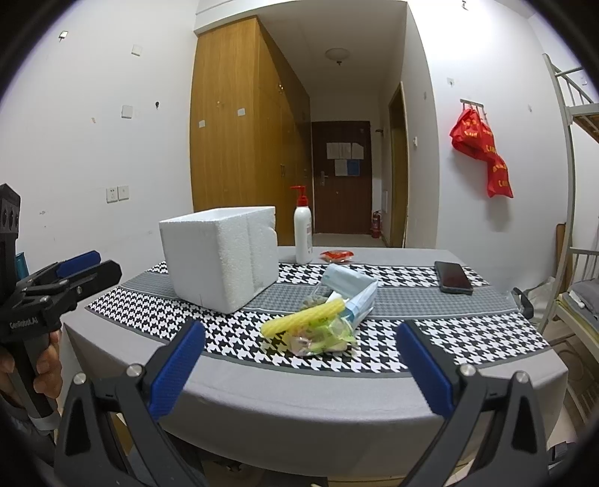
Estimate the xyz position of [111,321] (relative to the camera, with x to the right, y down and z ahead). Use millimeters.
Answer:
(-369, 130, 321)

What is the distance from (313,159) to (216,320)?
3.937 m

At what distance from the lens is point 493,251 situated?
1.234 meters

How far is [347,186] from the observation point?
3868 millimetres

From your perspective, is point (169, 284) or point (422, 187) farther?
point (422, 187)

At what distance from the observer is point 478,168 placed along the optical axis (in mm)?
1103

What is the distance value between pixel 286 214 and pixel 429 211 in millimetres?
1481

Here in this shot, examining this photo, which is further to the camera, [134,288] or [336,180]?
[336,180]

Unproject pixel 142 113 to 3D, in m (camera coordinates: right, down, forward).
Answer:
(-1.039, -0.933, 1.024)

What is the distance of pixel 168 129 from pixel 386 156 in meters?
2.841

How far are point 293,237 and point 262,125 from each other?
56.62 inches

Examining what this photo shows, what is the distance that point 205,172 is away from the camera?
1.645m

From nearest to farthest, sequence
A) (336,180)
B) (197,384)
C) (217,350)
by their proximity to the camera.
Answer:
(197,384) < (217,350) < (336,180)

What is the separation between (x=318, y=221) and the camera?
416.8 cm

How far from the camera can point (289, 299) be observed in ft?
1.384

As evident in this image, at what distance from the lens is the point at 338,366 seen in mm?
251

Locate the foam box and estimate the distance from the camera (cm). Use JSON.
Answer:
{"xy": [221, 259], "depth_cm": 33.9}

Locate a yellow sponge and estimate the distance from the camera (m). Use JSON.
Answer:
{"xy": [303, 318], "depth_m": 0.277}

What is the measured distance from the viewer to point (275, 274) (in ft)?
1.601
